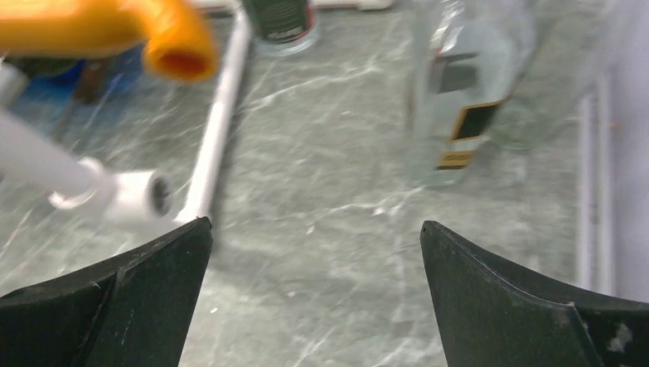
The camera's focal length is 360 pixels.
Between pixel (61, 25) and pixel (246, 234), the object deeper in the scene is pixel (246, 234).
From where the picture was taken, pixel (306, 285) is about 36 centimetres away.
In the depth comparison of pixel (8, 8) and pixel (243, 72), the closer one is pixel (8, 8).
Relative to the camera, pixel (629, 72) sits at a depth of 43 centimetres.
